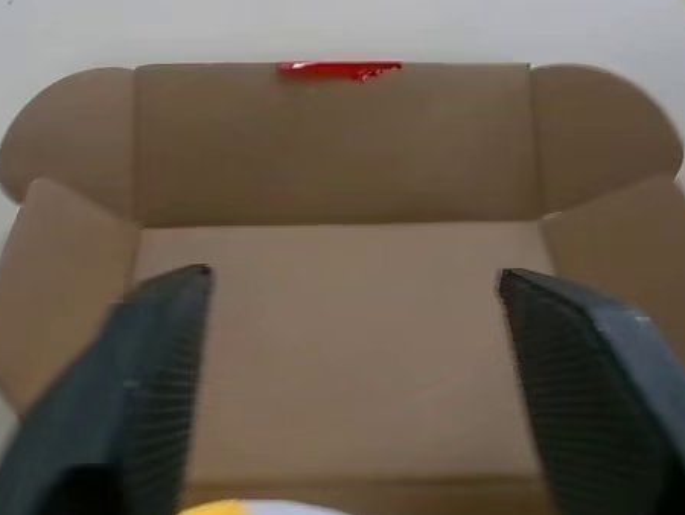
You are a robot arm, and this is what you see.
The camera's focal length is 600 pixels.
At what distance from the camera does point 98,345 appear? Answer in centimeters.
7 centimeters
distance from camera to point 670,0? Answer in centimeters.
28 centimeters
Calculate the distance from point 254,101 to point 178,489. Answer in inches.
7 inches
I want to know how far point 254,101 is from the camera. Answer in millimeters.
228 millimeters
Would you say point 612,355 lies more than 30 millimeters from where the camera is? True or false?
true
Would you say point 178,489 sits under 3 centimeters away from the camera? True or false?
false
